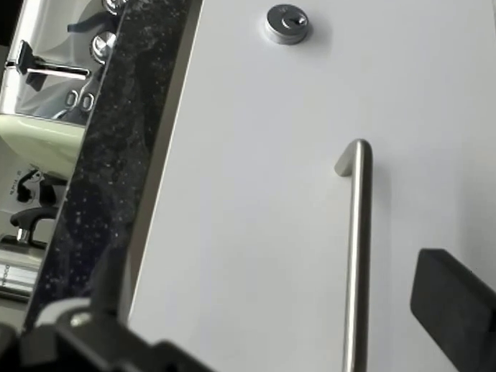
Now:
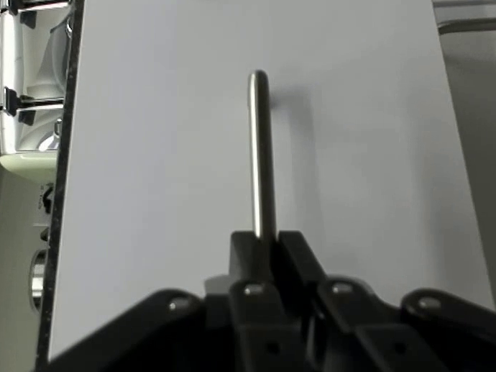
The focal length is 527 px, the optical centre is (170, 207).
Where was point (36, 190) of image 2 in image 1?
[13, 167]
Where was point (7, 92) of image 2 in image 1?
[23, 47]
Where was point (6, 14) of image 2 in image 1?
out of view
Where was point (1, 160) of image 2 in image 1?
out of view
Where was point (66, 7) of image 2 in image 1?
out of view
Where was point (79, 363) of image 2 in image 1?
on the gripper
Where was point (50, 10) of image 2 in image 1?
out of view
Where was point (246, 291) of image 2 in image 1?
on the gripper
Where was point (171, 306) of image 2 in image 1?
on the gripper
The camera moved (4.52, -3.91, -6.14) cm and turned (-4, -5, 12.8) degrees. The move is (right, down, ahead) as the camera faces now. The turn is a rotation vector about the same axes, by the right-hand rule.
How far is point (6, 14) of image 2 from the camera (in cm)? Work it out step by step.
Same point in image 1: out of view, so can't triangulate
Estimated depth ≈ 64.0 cm
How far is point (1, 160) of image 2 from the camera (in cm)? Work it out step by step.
Same point in image 1: out of view, so can't triangulate
Estimated depth ≈ 64.4 cm
